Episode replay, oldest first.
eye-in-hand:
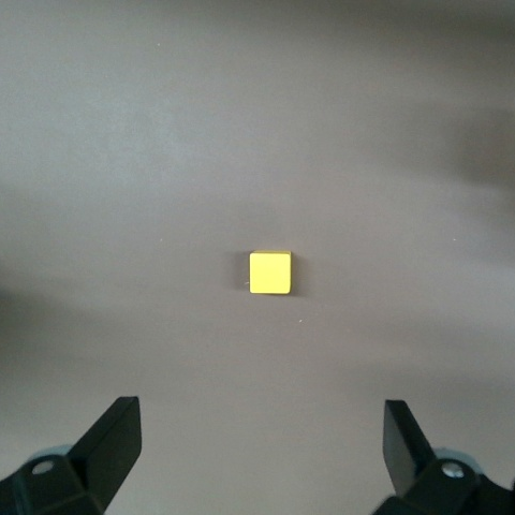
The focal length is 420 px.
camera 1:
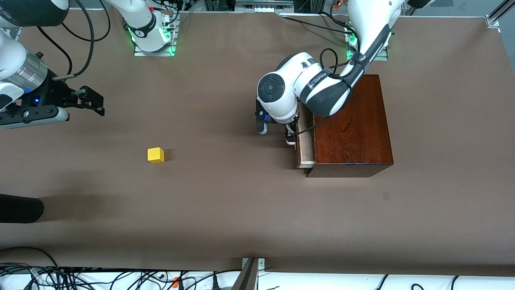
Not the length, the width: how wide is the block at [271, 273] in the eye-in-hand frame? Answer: roughly 5.6 cm
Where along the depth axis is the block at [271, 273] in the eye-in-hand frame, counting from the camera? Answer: roughly 53.9 cm
